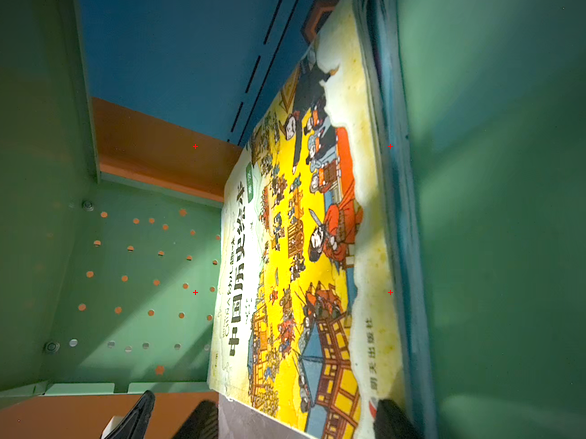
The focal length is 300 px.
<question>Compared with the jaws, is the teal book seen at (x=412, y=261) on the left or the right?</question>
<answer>right</answer>
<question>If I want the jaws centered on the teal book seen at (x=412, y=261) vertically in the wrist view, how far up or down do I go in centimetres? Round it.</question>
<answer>4 up</answer>
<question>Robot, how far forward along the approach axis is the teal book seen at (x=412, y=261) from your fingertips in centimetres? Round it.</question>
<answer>3</answer>
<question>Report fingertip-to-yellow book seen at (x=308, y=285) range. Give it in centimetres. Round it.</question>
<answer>6</answer>
